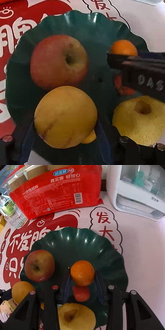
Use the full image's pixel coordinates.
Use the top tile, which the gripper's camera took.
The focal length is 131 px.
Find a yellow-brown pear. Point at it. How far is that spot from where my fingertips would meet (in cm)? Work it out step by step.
Where the fingertips would meet: pixel (63, 115), depth ≈ 13.1 cm
Yellow-brown pear: pixel (65, 117), depth ≈ 8.5 cm
Ahead = object depth − fingertip depth = 8.5 − 13.1 = -4.6 cm
Right of the fingertips ≈ 0.1 cm
Down from the fingertips ≈ -1.0 cm
Distance = √(ahead² + right² + down²) = √((-4.6)² + 0.1² + (-1.0)²) = 4.7 cm
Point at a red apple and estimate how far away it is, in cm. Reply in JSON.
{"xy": [58, 62], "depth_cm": 12.4}
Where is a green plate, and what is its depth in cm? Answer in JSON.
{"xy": [86, 32], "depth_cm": 19.9}
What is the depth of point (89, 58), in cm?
18.8
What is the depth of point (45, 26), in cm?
17.9
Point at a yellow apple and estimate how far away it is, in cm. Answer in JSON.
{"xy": [139, 120], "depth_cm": 11.2}
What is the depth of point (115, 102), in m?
0.17
